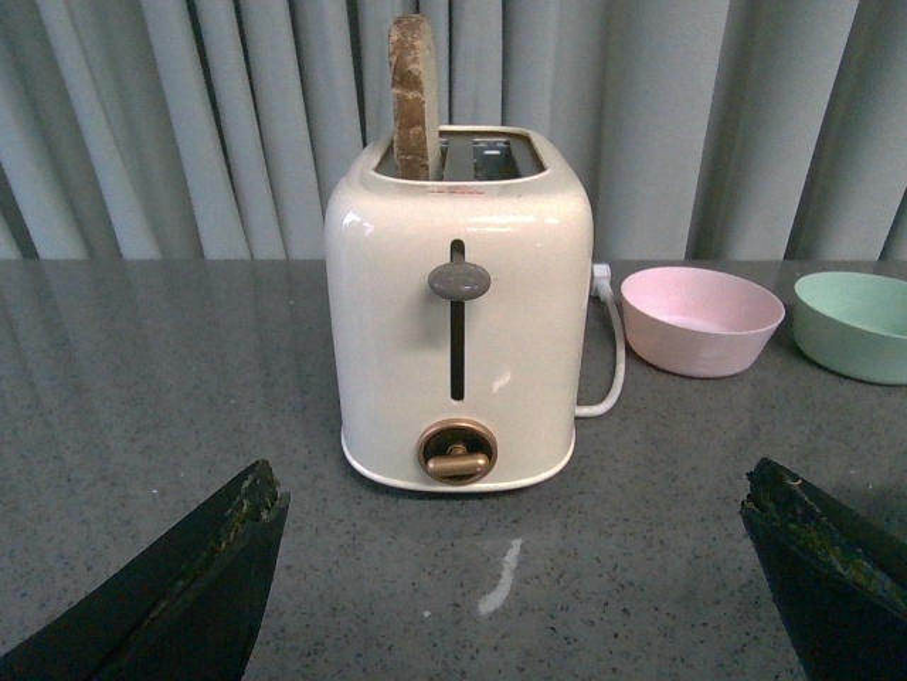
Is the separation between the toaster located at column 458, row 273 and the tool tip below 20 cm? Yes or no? Yes.
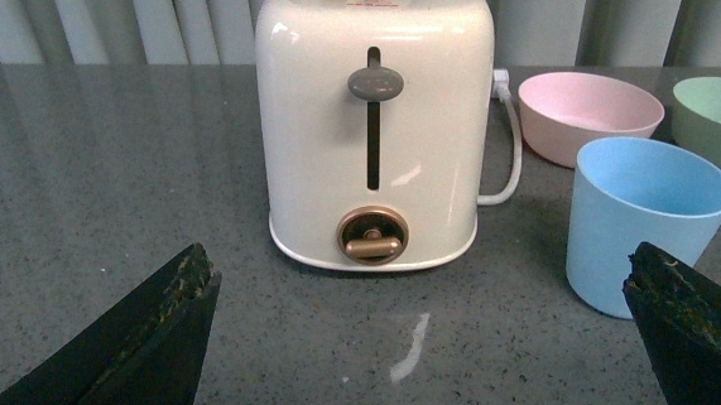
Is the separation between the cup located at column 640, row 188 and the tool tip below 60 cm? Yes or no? Yes.
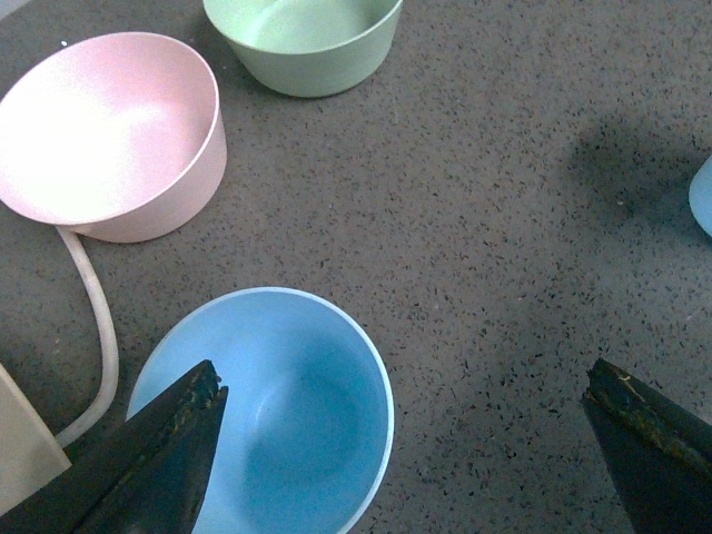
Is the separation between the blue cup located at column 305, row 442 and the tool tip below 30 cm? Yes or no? Yes.
